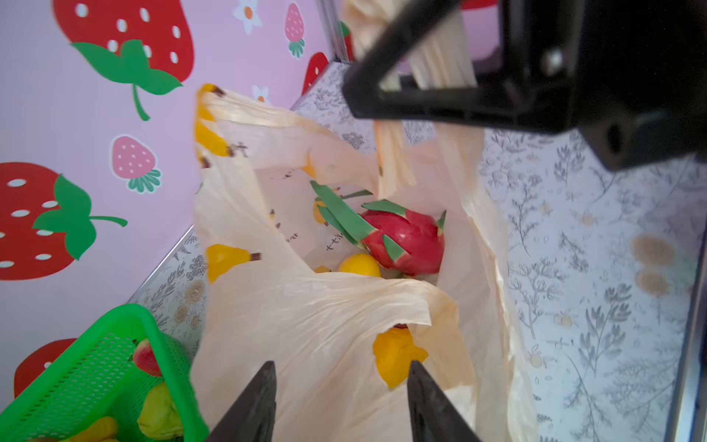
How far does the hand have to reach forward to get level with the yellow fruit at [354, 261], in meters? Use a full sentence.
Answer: The fingertips would draw level with the yellow fruit at [354, 261] after a forward move of 0.210 m.
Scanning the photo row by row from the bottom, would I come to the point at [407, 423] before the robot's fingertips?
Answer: Yes.
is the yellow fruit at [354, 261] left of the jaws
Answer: No
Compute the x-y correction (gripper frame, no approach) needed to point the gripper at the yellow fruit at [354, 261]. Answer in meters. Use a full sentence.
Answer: The in-plane displacement from the gripper axis to the yellow fruit at [354, 261] amounts to 0.018 m to the right and 0.089 m down.
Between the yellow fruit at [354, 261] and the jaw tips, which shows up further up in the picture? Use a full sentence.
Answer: In the picture, the yellow fruit at [354, 261] appears further up.
